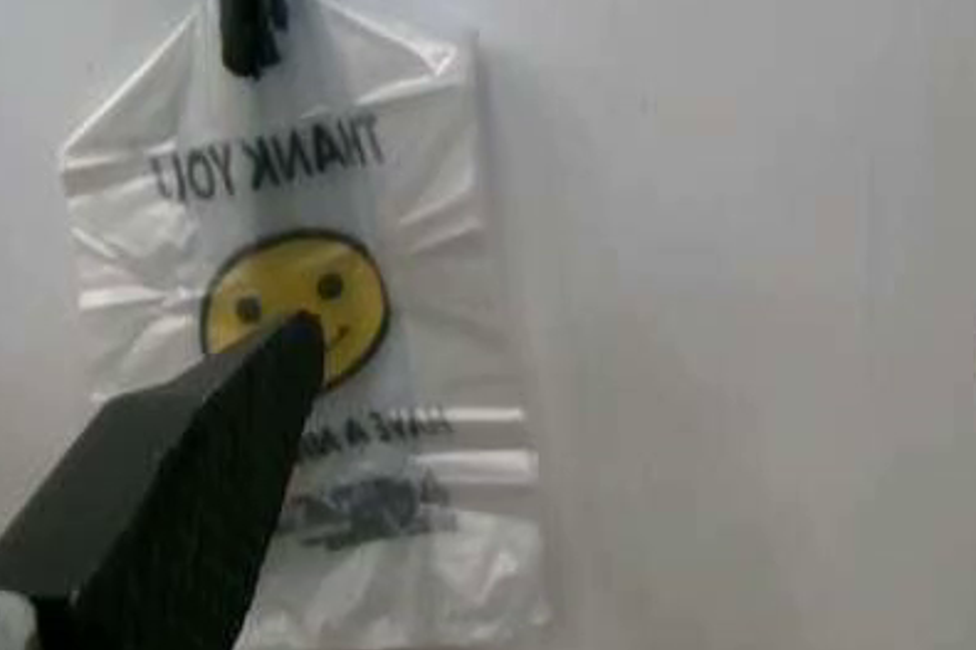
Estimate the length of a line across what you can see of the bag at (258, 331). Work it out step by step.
True size: about 29.8 cm
Opposite edges: (95, 357), (502, 293)
Apparent size = sqrt((502 - 95)^2 + (357 - 293)^2) = 412 px
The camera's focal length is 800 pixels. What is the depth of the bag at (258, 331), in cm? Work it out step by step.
Distance from the camera = focal length * true size / apparent size = 800 * 29.8 / 412 = 57.9 cm
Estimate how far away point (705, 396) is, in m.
0.590
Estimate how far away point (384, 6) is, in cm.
55.3
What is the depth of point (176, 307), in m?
0.559
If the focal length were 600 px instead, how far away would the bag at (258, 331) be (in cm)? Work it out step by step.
Distance from the camera = focal length * true size / apparent size = 600 * 29.8 / 412 = 43.4 cm
